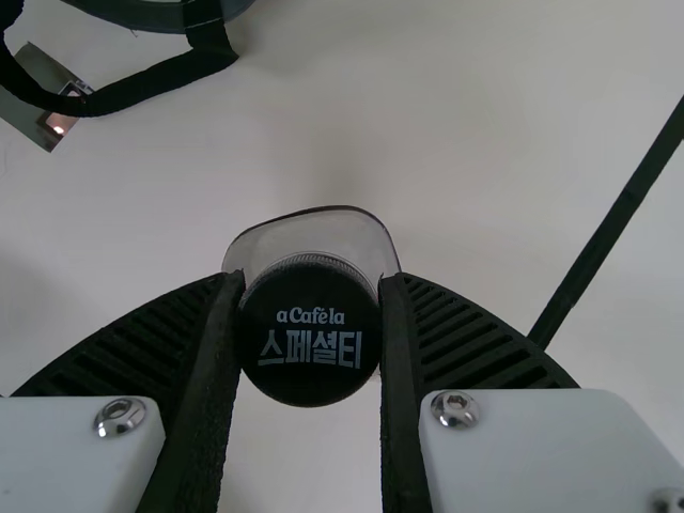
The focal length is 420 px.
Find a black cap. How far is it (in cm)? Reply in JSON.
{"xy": [310, 337], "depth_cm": 10.4}
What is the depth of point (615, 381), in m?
0.33
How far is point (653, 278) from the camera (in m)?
0.34
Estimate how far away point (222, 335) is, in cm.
9.3
